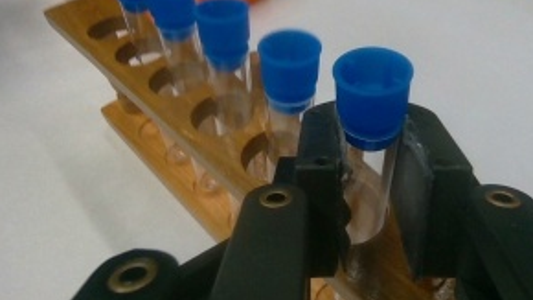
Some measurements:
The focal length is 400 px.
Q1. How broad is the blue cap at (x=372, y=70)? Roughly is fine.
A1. approximately 12 mm

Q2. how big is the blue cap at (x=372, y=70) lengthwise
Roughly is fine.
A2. approximately 19 mm

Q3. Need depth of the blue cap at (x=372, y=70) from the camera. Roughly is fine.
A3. approximately 75 mm

